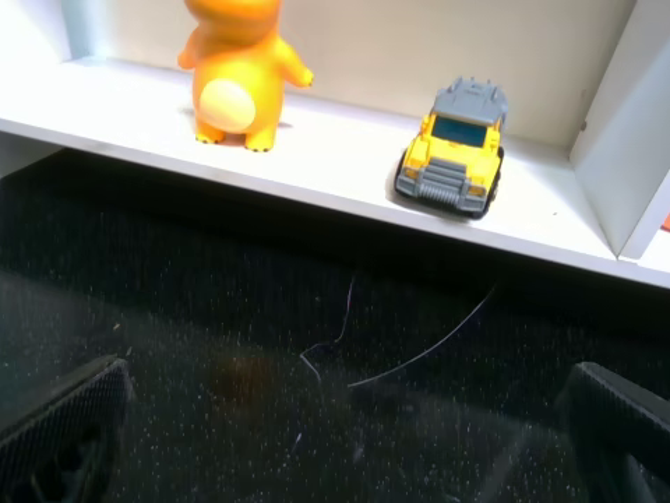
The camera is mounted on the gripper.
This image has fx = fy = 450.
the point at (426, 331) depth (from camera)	0.335 m.
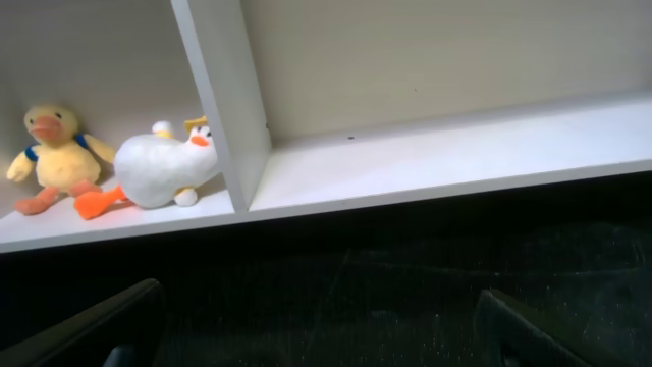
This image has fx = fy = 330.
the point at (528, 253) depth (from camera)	0.346 m.
